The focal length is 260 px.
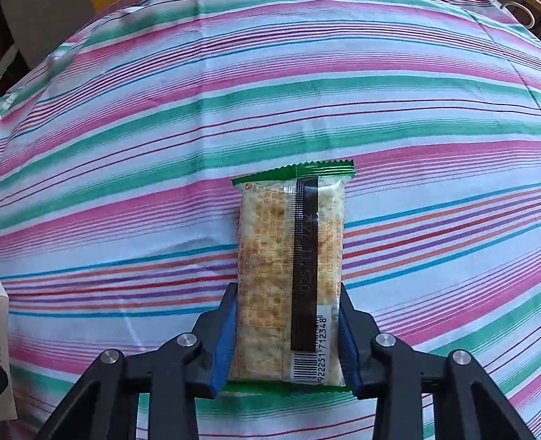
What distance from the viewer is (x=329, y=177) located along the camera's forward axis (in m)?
0.117

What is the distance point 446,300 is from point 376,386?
87 mm

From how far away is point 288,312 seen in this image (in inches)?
3.87

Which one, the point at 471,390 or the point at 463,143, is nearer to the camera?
the point at 471,390

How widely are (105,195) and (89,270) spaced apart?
51 mm

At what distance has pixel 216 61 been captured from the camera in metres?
0.177

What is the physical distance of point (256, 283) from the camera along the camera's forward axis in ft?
0.345

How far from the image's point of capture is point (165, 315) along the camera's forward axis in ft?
0.421

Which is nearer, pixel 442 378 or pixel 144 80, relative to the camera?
pixel 442 378

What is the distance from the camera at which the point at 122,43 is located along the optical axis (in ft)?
0.632

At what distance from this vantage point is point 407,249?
0.128 meters

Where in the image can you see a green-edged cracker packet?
(289, 280)

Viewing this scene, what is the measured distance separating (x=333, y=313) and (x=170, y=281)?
0.287 ft

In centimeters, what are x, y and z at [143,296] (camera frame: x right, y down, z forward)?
(-7.2, 4.3, 13.2)

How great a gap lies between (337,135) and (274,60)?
8.1 centimetres

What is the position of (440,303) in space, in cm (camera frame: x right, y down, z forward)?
(9.2, 4.6, 11.6)

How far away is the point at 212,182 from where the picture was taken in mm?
148

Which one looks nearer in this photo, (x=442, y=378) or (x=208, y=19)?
(x=442, y=378)
